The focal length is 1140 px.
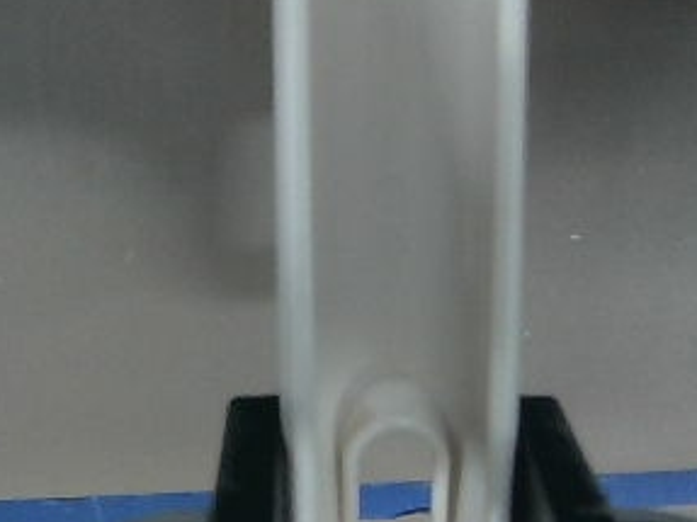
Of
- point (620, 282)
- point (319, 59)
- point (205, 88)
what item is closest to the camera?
point (319, 59)

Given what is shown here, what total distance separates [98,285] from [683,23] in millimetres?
122

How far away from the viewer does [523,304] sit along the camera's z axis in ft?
0.760

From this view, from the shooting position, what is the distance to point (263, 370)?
23.7 centimetres

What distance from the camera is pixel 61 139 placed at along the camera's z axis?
21.2 cm

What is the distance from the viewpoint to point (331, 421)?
158 mm

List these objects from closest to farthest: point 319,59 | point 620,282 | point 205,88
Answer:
point 319,59
point 205,88
point 620,282

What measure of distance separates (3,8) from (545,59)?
0.323ft

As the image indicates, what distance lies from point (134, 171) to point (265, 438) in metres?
0.089

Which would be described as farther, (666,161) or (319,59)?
(666,161)

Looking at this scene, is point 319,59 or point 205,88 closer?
point 319,59

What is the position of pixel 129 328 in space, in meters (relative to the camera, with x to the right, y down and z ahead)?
(-0.044, 0.014, 0.231)

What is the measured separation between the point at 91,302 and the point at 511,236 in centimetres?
10.6

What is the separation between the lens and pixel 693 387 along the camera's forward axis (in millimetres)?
242

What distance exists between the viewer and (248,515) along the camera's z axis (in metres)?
0.123

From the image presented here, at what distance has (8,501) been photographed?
0.251m

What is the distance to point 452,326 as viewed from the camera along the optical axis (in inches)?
6.24

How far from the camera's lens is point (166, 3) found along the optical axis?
7.88 inches

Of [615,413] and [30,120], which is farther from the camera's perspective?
[615,413]

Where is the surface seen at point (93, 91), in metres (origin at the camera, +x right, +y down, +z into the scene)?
(-0.047, -0.031, 0.207)

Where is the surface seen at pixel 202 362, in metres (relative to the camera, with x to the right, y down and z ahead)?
(-0.030, 0.021, 0.236)

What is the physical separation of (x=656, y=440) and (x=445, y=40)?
13.0cm
